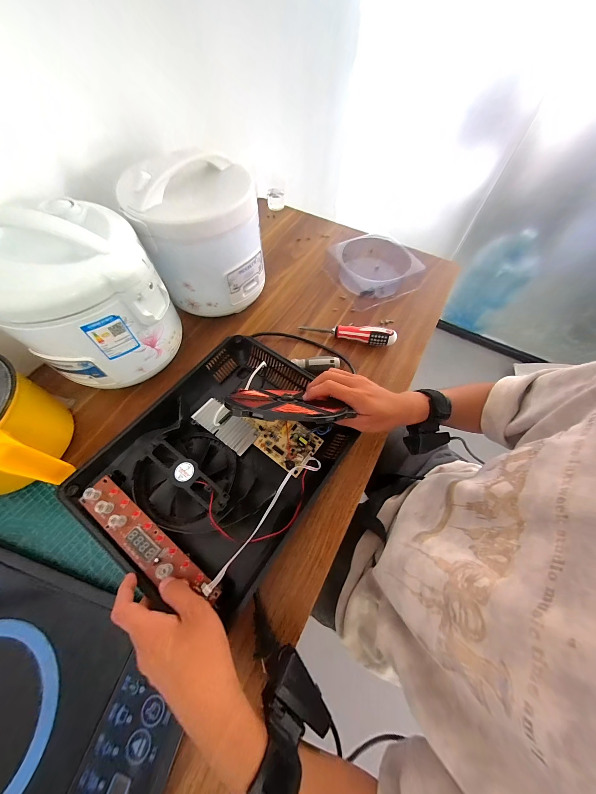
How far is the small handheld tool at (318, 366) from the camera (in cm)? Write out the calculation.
Edges: (293, 363), (339, 359)
Real span across the line of sight ≈ 8.4 cm
Apparent span = √((339 − 293)² + (363 − 359)²) = 46 px
Focal length ≈ 260 px
Distance = focal length × real span / apparent span = 260 × 8.4 / 46 = 47.5 cm
